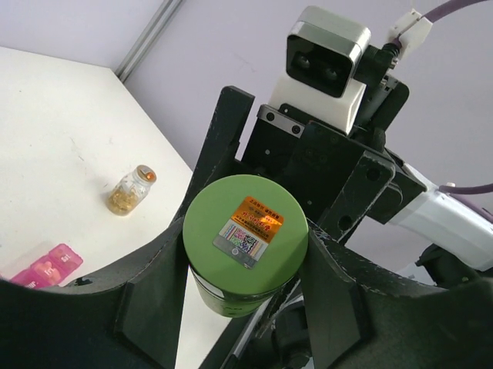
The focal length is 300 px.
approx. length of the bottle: 10.1 cm
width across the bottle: 5.0 cm
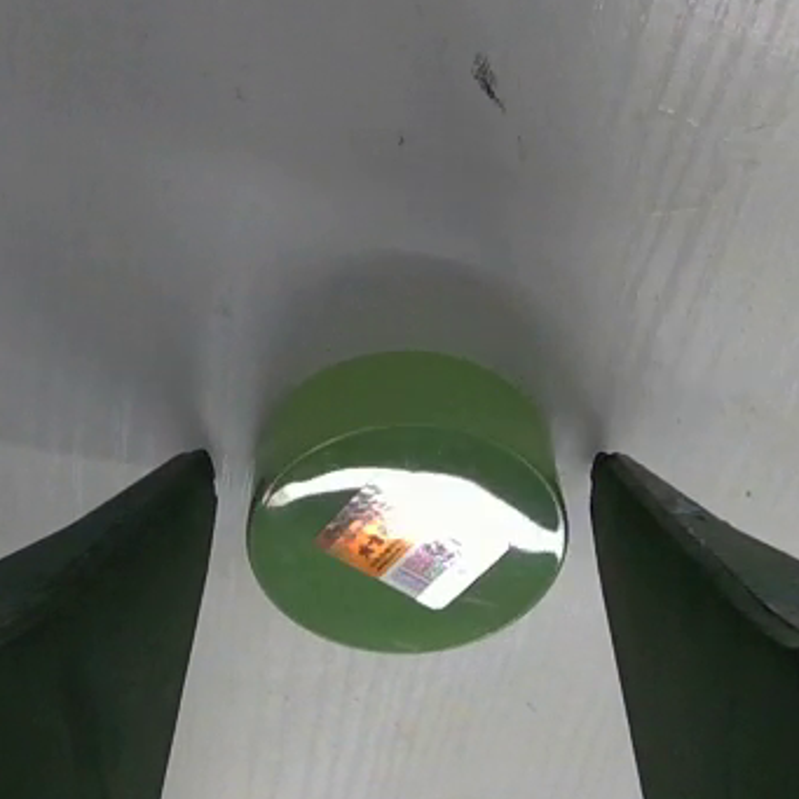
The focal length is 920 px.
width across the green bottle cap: 4.5 cm
